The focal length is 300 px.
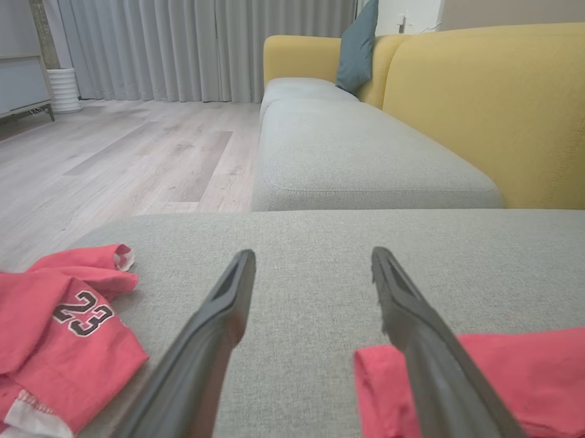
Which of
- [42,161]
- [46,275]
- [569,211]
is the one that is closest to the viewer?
[46,275]

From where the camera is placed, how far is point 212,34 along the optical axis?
3.27 meters

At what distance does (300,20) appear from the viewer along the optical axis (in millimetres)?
3267

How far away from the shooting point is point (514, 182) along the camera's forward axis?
2.167 ft

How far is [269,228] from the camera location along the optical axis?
39.1 cm

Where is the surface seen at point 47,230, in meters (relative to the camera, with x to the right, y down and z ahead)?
(-0.867, 0.040, 1.082)

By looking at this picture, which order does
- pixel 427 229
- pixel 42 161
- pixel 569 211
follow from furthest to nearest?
pixel 42 161 → pixel 569 211 → pixel 427 229

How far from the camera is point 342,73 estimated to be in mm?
1869

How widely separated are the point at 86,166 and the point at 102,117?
1322 mm

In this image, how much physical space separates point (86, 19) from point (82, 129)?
167.6 centimetres

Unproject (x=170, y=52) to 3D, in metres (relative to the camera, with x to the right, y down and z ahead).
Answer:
(-1.304, -1.803, 3.320)

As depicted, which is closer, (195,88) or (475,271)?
(475,271)

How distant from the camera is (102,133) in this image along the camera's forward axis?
2221 millimetres

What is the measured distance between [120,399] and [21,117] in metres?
3.42

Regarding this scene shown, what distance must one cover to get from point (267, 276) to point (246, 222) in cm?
13.0

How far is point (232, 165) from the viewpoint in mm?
1709

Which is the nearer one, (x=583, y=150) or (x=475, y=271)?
(x=475, y=271)

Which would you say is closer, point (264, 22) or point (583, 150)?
point (583, 150)

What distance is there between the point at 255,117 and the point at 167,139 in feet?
3.15

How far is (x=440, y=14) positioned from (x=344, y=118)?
1.06 m

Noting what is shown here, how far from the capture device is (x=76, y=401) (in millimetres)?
169

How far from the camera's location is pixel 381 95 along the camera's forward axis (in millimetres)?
1560

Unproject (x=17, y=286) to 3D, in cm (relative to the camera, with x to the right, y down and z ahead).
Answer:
(-19.5, 4.8, 21.4)
